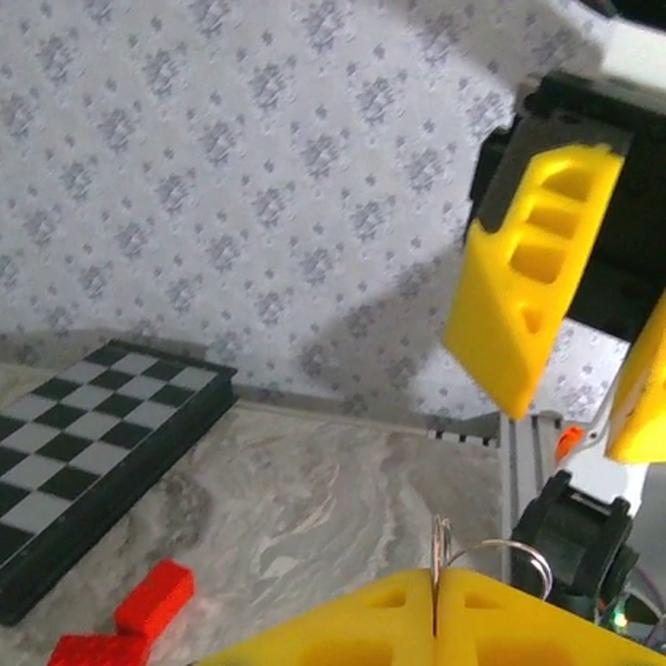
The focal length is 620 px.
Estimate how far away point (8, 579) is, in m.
0.474
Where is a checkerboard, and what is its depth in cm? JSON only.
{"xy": [51, 471], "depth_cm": 57.4}
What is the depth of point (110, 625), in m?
0.494
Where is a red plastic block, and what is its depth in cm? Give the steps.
Location: (164, 593)
Edges: (138, 586), (174, 617)
Span in pixels = sqrt((174 - 138)^2 + (617 - 586)^2) = 48 px
True span: about 3.8 cm
Depth = focal length * true span / span in pixels = 620 * 3.8 / 48 = 49.1 cm
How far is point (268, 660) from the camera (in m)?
0.066
